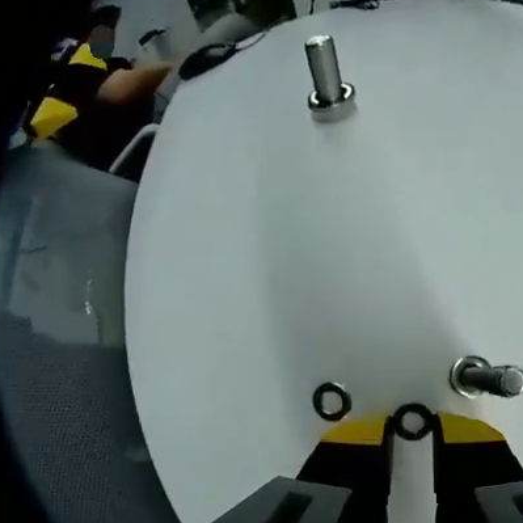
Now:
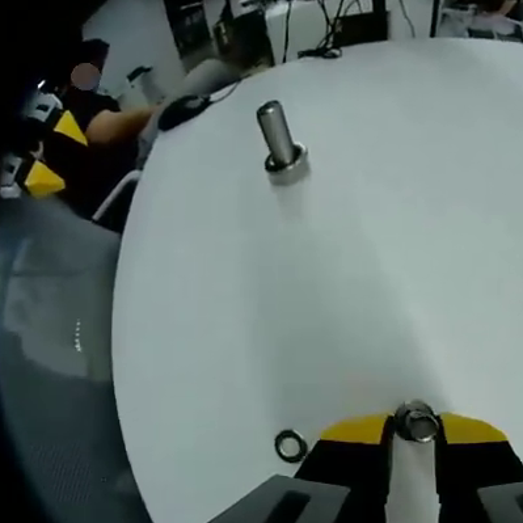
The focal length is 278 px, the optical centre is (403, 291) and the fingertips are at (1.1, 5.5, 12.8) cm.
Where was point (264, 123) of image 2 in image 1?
[312, 57]
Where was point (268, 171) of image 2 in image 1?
[311, 108]
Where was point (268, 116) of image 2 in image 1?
[317, 49]
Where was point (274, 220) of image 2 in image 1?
[312, 162]
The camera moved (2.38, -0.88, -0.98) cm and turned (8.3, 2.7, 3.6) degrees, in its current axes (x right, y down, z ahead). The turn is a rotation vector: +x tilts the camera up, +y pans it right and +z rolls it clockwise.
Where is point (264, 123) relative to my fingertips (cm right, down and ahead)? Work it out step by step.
In image 1: (312, 57)
Lens distortion: too large to triangulate
Depth ≈ 14.7 cm
Right of the camera ≈ -9.5 cm
Down from the camera ≈ -11.5 cm
From the fingertips = (right, down, depth) - fingertips = (-9.5, -11.5, 14.7) - (1.1, 5.5, 12.8) = (-10.6, -17.0, 1.9) cm
Between the fingers? no
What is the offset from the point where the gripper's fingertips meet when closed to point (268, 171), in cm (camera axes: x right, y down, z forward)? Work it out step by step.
In image 1: (311, 108)
Lens distortion: too large to triangulate
Depth ≈ 18.2 cm
Right of the camera ≈ -10.5 cm
Down from the camera ≈ -9.4 cm
From the fingertips = (right, down, depth) - fingertips = (-10.5, -9.4, 18.2) - (1.1, 5.5, 12.8) = (-11.6, -14.9, 5.4) cm
Between the fingers? no
